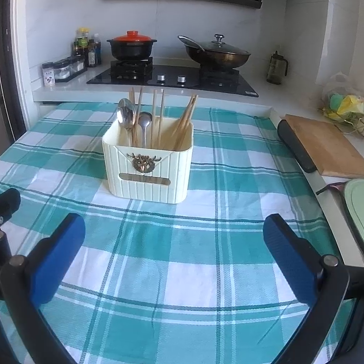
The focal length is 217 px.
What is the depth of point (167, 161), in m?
0.365
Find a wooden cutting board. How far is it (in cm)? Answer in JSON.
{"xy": [324, 147], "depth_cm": 48.7}
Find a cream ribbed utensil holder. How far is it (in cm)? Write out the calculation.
Position in the image: (149, 169)
Edge pixels: (104, 160), (190, 163)
Size in the image = sqrt((190 - 104)^2 + (163 - 160)^2) = 86 px
Real size ≈ 15.5 cm
Distance = focal length * real size / size in the image = 217 * 15.5 / 86 = 39.1 cm
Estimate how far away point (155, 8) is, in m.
1.092
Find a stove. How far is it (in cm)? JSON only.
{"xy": [173, 79], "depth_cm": 95.6}
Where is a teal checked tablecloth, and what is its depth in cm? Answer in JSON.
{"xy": [212, 188], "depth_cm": 46.0}
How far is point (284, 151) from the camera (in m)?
0.614
